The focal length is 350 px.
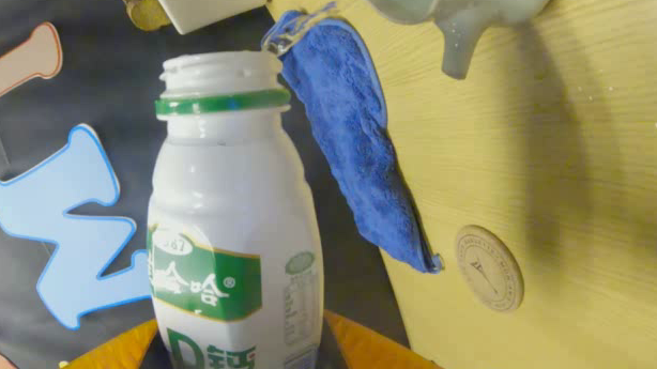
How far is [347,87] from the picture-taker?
0.38 metres

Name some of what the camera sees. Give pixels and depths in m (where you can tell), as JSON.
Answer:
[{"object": "white water bottle", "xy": [234, 228]}, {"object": "round brown coaster", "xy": [489, 267], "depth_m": 0.309}]

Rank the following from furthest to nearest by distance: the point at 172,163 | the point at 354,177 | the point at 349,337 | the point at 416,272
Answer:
1. the point at 416,272
2. the point at 354,177
3. the point at 349,337
4. the point at 172,163

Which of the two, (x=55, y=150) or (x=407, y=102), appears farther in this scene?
(x=55, y=150)

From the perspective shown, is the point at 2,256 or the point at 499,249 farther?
the point at 2,256

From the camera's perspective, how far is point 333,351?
109 mm

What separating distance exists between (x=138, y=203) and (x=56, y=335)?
428 mm

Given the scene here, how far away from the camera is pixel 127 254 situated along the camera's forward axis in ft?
1.69

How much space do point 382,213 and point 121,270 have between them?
0.46 m

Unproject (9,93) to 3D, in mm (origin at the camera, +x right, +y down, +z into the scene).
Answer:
(-596, -200, 418)

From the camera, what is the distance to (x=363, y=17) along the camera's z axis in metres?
0.30

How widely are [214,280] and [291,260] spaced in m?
0.02

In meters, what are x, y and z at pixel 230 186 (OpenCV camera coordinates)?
(-0.025, 0.001, 0.085)

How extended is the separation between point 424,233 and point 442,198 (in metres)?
0.10

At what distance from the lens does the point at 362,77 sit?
353 mm

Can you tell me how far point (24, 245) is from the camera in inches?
18.19

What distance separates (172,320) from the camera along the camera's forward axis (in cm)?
9.1

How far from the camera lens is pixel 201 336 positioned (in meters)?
0.09
